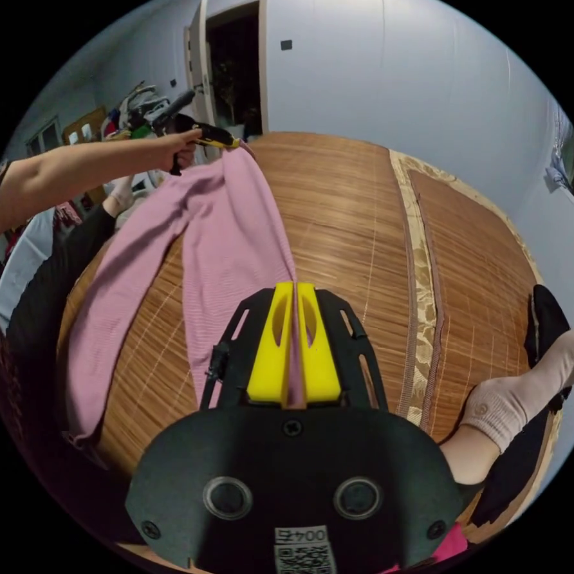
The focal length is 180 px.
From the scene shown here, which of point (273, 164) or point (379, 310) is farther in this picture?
point (273, 164)

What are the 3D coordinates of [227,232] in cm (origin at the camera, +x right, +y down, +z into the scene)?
(-12.5, -11.3, 35.5)

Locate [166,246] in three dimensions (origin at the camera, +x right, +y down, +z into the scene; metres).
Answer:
(-0.269, -0.090, 0.347)

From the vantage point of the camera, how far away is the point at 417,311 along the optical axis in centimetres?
24.2

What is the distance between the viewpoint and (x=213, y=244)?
338 mm

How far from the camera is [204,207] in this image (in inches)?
15.85

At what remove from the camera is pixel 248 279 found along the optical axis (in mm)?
290

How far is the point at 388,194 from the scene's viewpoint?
45.4 cm

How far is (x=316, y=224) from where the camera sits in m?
0.367

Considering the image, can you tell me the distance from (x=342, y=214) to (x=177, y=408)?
479mm

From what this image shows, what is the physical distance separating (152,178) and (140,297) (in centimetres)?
259.0

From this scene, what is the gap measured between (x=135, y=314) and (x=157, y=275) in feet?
0.300

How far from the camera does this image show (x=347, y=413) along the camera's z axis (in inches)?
1.84

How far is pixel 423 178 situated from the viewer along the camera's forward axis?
57.9 cm

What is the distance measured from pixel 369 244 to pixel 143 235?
547 mm

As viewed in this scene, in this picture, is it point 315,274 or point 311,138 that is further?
point 311,138

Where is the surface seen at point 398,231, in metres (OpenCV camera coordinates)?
(0.255, -0.129, 0.352)

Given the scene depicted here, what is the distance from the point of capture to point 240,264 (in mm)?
307

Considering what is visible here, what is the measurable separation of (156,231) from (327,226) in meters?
0.419

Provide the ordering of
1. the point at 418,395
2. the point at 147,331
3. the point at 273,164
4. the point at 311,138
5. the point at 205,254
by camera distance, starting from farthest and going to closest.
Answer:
the point at 311,138
the point at 273,164
the point at 205,254
the point at 147,331
the point at 418,395

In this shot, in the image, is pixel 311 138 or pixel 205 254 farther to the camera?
pixel 311 138

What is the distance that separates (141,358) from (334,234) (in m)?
0.418

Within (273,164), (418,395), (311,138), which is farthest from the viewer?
(311,138)
